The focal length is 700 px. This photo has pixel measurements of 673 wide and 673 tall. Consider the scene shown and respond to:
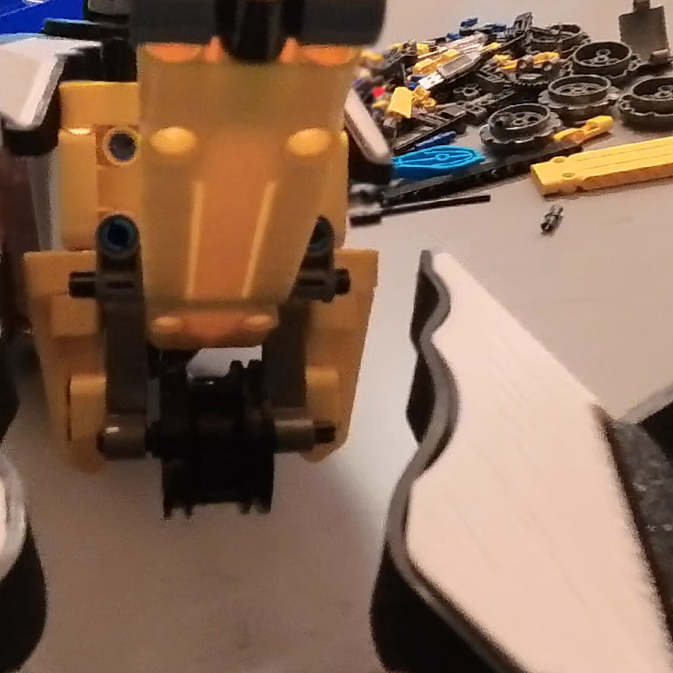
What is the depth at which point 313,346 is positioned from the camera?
0.142 meters

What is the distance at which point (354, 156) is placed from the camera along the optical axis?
0.139 meters

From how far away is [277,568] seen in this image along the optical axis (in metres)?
0.214

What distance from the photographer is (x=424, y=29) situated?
0.581m

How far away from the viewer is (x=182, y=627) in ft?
0.663
